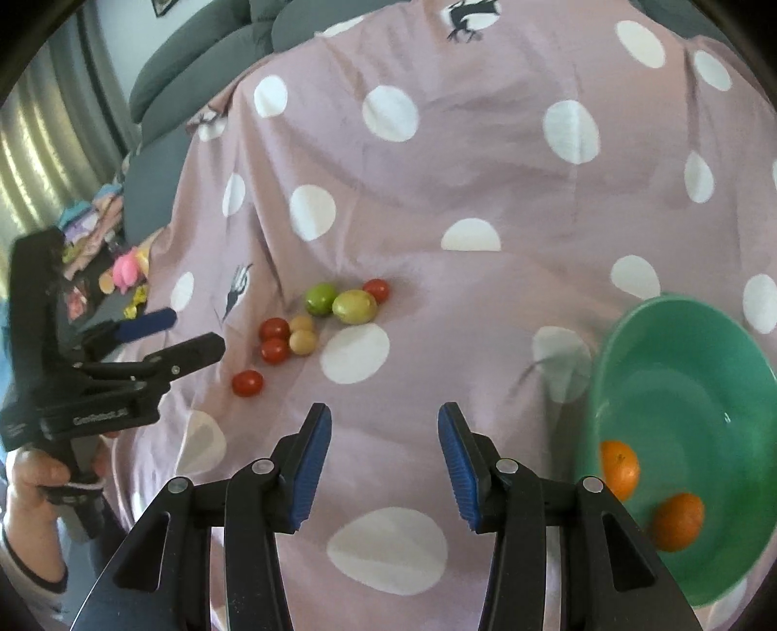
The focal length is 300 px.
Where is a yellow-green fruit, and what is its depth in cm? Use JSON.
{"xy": [354, 307], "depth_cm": 29.0}
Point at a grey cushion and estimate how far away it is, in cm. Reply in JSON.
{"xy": [155, 169], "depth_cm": 50.1}
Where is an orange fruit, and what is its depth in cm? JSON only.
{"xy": [619, 458], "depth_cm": 13.1}
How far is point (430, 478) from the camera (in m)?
0.180
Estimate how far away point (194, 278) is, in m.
0.415
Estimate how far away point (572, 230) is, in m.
0.281
